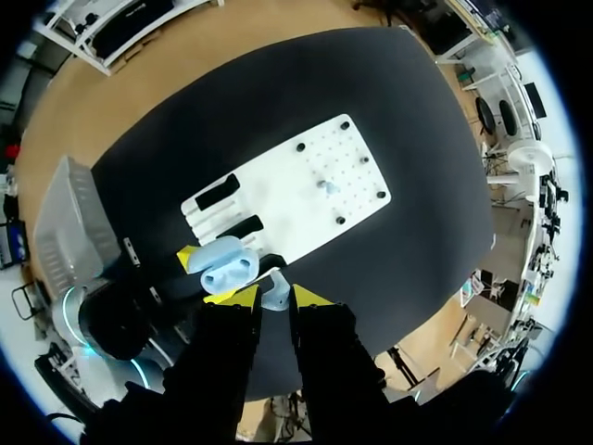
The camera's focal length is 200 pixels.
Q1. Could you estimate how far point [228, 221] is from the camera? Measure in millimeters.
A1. It's 276 millimeters away.

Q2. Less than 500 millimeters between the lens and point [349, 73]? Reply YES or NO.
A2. YES

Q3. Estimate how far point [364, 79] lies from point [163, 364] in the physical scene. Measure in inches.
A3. Estimated: 29.2 inches.

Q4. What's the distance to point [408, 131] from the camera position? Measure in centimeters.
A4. The camera is 28.7 centimeters from point [408, 131].

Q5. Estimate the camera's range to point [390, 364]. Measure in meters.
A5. It's roughly 0.827 meters from the lens.

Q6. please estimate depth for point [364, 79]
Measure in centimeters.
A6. The camera is 27.3 centimeters from point [364, 79].

